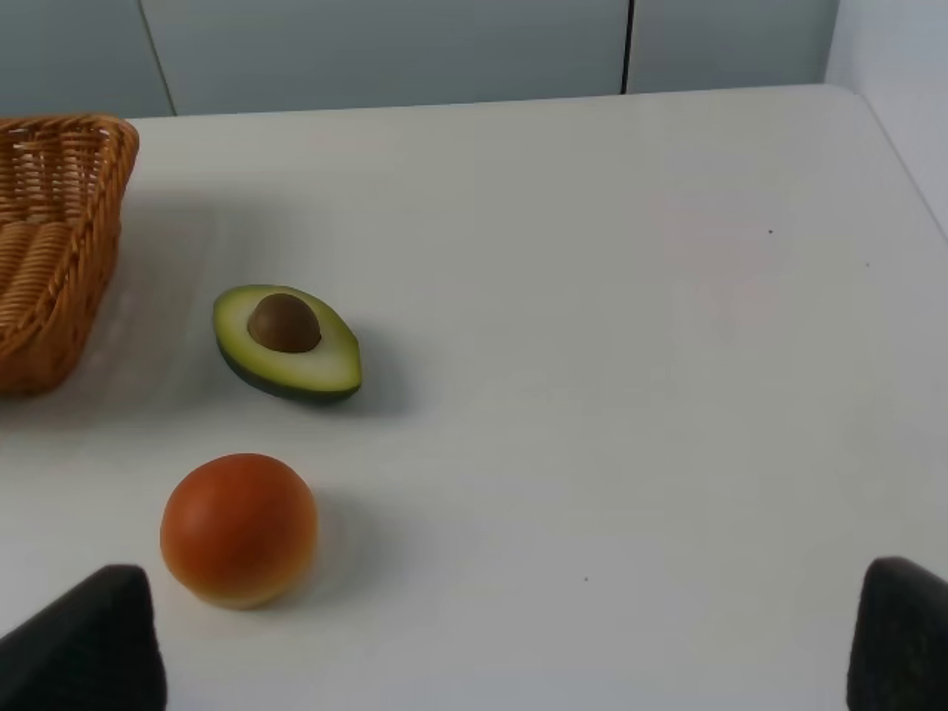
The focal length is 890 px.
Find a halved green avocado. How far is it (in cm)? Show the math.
Pixel: (307, 362)
Edges: (216, 338), (359, 348)
Size in pixels = √((359 − 216)² + (348 − 338)²) = 143 px
True size ≈ 7.4 cm
Distance from the camera = focal length × true size ÷ size in pixels = 890 × 7.4 ÷ 143 = 46.1 cm
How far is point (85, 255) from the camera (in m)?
0.483
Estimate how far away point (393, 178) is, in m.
0.618
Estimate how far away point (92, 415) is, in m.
0.486
